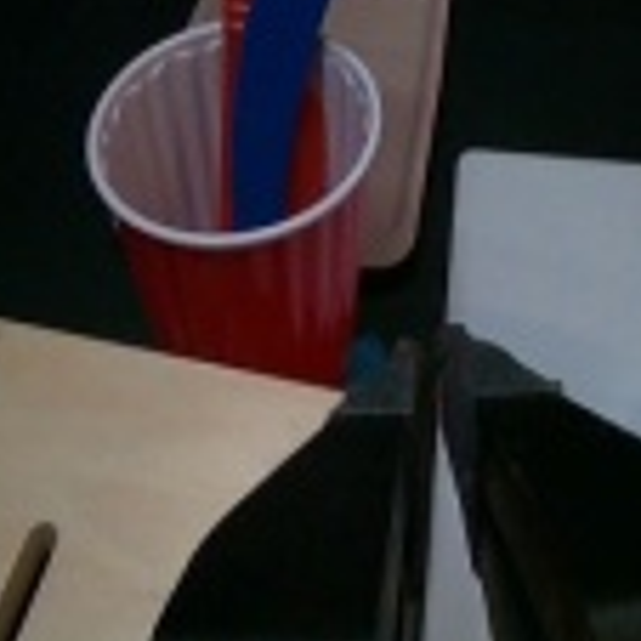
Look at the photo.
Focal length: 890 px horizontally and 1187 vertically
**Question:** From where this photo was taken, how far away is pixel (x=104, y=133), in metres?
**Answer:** 0.302

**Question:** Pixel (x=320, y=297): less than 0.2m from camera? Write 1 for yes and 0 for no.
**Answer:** 0

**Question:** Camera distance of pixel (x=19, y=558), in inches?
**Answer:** 8.5

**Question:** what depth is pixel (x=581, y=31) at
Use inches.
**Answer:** 19.4

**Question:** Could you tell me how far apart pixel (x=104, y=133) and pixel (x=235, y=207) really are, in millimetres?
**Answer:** 52

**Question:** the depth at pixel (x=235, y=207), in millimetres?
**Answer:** 331

